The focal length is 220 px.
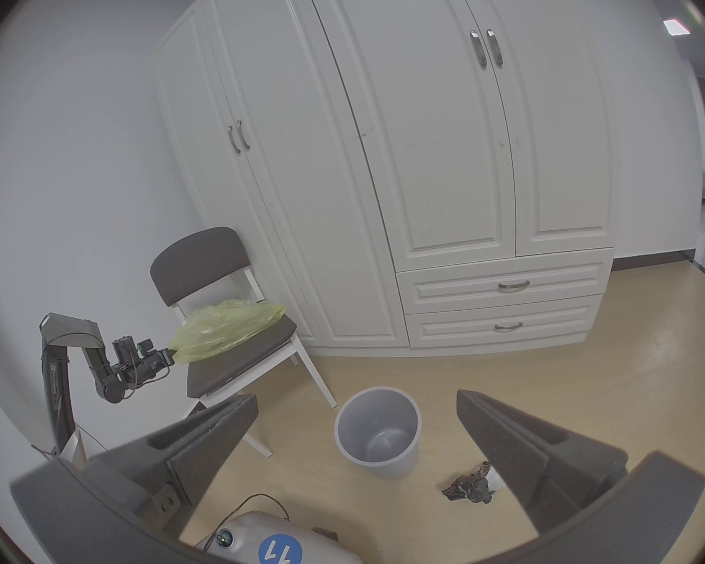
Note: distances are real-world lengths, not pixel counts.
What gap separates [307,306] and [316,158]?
1.942 feet

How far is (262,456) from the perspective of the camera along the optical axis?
2.187ft

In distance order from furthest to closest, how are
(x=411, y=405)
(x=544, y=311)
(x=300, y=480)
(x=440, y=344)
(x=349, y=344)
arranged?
(x=349, y=344), (x=440, y=344), (x=544, y=311), (x=300, y=480), (x=411, y=405)

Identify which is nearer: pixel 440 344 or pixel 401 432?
pixel 401 432

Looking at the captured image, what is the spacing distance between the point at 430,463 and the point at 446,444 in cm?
8.2

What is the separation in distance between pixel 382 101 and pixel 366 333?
83.7 cm

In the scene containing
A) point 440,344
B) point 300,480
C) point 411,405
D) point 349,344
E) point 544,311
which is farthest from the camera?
point 349,344

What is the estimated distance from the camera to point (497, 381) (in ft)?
2.244

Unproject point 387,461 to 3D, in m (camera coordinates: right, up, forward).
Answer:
(0.078, -0.400, 0.393)

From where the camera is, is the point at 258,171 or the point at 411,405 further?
the point at 258,171

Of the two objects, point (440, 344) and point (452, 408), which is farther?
point (440, 344)

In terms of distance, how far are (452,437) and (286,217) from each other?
944 mm

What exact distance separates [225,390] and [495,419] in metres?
0.682

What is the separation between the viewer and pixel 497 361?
29.90 inches

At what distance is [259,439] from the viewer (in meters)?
0.742

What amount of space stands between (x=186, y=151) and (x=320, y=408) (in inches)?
48.48

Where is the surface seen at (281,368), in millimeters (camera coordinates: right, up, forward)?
(-389, -473, 1113)

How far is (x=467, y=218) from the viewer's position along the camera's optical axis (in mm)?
576

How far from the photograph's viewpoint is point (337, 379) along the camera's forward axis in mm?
950

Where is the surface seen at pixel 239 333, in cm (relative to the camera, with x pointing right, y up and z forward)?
(-34.5, -15.4, 60.5)

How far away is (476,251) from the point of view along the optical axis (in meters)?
0.616

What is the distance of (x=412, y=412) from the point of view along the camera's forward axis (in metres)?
0.515

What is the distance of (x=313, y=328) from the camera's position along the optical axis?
1.008 metres
